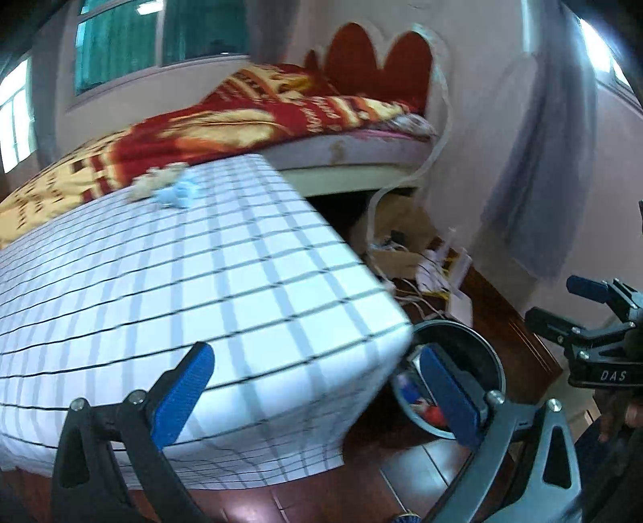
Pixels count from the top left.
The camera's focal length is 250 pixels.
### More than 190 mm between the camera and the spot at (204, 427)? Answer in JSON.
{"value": false}

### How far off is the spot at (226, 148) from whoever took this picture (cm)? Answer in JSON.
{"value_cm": 51.0}

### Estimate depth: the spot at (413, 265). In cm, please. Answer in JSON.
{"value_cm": 83.6}

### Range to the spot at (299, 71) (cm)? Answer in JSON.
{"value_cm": 112.4}

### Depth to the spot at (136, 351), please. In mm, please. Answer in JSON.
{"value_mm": 152}

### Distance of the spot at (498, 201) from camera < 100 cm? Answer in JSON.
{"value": true}

